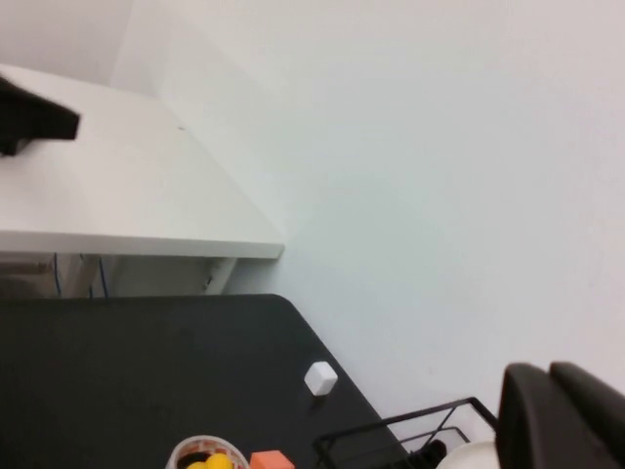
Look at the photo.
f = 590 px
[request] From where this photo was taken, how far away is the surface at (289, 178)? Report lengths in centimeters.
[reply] I'd say 110.9 cm.
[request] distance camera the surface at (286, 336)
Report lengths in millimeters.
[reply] About 900 mm.
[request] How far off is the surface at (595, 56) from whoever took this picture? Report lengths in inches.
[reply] The surface at (595, 56) sits about 27.6 in away.
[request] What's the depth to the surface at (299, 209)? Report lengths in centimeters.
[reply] Around 108.6 cm.
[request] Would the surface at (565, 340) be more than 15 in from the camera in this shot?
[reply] Yes.
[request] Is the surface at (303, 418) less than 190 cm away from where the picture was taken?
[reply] Yes.
